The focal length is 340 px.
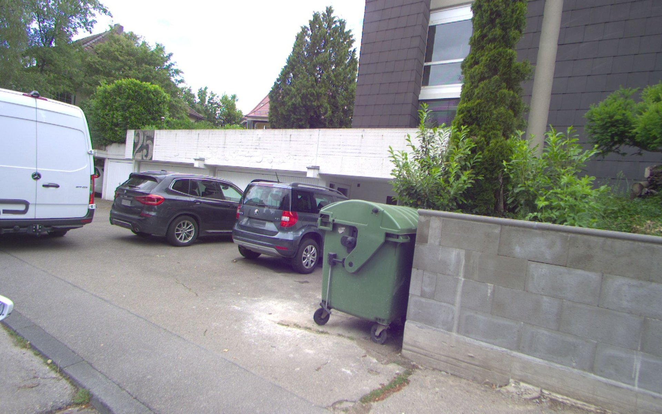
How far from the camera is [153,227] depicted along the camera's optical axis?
7.26 metres

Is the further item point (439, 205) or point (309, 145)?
point (309, 145)

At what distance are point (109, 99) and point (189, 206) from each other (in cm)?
1277

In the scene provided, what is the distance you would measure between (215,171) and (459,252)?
485 inches

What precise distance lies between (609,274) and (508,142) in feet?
8.24

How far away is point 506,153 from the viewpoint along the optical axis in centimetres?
462

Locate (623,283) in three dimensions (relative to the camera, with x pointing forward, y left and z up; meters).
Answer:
(2.52, -2.15, -0.47)

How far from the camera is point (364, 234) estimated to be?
11.4 ft

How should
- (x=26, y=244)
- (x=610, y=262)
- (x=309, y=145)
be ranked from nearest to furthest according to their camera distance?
(x=610, y=262) < (x=26, y=244) < (x=309, y=145)

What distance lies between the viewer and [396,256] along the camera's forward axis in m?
3.43

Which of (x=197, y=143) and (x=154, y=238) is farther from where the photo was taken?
(x=197, y=143)

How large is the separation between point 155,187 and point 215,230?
1792mm

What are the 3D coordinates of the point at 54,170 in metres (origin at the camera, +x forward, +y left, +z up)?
(6.05, 4.94, 0.78)

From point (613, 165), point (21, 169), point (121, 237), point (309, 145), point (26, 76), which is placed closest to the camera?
point (21, 169)

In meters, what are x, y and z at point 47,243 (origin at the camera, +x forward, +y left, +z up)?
(6.67, 5.59, -0.52)

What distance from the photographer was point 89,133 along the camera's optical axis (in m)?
6.55

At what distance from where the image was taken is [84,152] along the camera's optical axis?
6475mm

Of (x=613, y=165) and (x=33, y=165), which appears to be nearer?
(x=33, y=165)

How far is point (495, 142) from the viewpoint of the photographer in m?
4.74

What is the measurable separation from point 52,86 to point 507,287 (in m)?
25.7

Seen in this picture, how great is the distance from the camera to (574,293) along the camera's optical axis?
267 cm

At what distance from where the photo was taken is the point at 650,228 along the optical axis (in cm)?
382

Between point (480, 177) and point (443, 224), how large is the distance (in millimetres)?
2014
